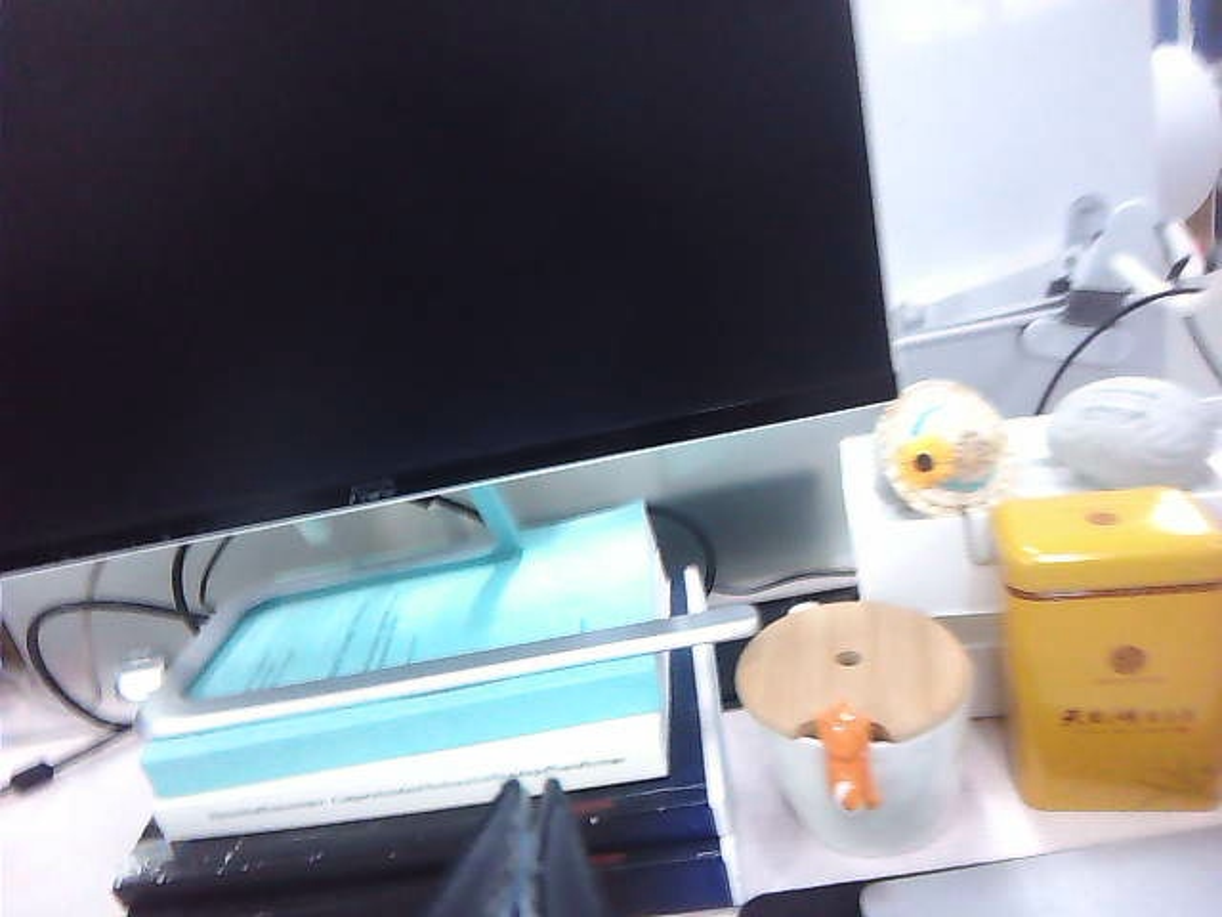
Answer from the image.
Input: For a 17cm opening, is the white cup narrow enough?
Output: yes
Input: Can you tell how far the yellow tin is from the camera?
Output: 36.0cm
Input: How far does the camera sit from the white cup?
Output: 34.3cm
